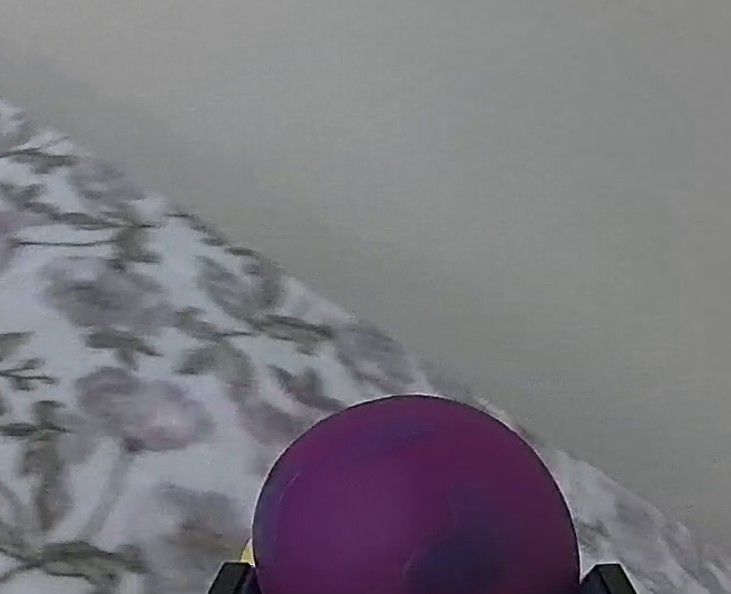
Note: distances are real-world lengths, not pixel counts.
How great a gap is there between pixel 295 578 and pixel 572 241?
36.0cm

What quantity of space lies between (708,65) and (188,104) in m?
0.33

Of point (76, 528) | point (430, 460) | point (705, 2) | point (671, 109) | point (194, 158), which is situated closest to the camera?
point (430, 460)

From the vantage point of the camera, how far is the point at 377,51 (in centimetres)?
40.2

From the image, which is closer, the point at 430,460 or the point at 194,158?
the point at 430,460

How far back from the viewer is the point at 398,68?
1.320 feet

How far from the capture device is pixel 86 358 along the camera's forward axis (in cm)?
32.3

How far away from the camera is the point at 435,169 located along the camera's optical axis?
1.392 feet

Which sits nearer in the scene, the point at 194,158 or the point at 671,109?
the point at 671,109

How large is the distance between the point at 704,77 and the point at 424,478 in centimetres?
35.2

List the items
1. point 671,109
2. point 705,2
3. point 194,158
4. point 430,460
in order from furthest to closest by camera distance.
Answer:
1. point 194,158
2. point 671,109
3. point 705,2
4. point 430,460

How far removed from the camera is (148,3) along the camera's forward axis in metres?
0.42

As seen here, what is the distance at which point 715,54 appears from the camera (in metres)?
0.35

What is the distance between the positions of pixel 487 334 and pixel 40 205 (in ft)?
1.00

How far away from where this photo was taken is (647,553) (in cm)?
41.1

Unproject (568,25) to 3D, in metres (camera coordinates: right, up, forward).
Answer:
(0.113, 0.161, 0.364)

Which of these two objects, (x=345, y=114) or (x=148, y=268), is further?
(x=345, y=114)

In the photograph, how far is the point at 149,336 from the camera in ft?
1.16

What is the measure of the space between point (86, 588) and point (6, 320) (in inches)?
5.81

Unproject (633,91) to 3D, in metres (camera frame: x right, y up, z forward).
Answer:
(0.154, 0.125, 0.370)

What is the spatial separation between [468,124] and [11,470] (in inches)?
12.34

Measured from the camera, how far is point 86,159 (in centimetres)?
43.6

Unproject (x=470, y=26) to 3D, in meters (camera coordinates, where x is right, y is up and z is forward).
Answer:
(0.059, 0.161, 0.380)
